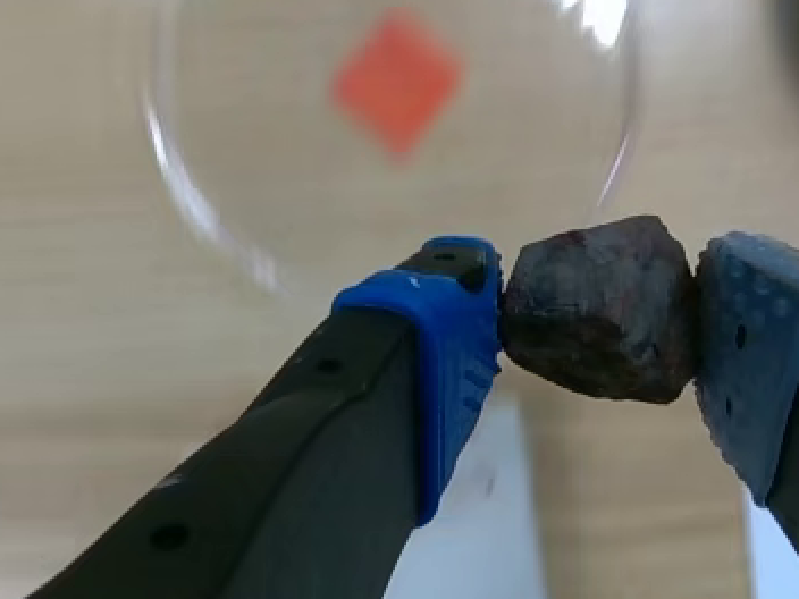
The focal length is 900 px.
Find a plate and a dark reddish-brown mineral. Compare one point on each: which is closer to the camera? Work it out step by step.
Plate: pixel (296, 57), depth ≈ 15.9 cm
Dark reddish-brown mineral: pixel (602, 296), depth ≈ 11.8 cm
Compare the depths: 11.8 < 15.9
Closer: dark reddish-brown mineral
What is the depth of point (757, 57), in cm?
16.6
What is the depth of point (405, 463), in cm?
10.9
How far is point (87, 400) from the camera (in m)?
0.160
